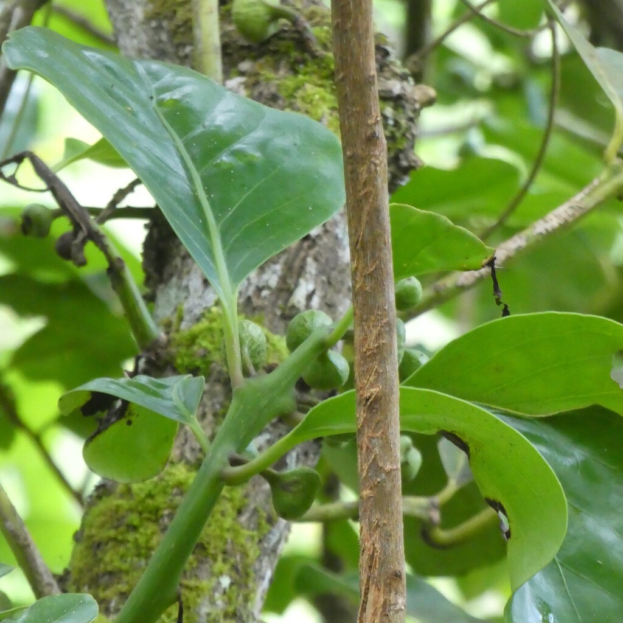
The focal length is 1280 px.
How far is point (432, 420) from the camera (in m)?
0.430
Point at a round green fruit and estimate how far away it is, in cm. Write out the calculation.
Location: (327, 371)
Edge pixels: (305, 381), (347, 362)
Size in pixels = √((347 − 305)² + (381 − 362)²) = 46 px
Actual size ≈ 1.7 cm
Distance from the camera = focal length × actual size / size in pixels = 1280 × 1.7 / 46 = 47.3 cm
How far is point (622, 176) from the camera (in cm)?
64.3
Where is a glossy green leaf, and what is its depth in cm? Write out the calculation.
Location: (488, 466)
Edge pixels: (346, 392), (566, 521)
Size in pixels = √((566 − 346)² + (521 − 392)²) = 255 px
Actual size ≈ 8.5 cm
Distance from the camera = focal length × actual size / size in pixels = 1280 × 8.5 / 255 = 42.7 cm
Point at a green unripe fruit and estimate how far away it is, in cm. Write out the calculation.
Location: (292, 490)
Edge pixels: (273, 501), (319, 476)
Size in pixels = √((319 − 273)² + (501 − 476)²) = 52 px
Actual size ≈ 1.9 cm
Distance from the camera = focal length × actual size / size in pixels = 1280 × 1.9 / 52 = 46.8 cm
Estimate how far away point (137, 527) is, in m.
0.519
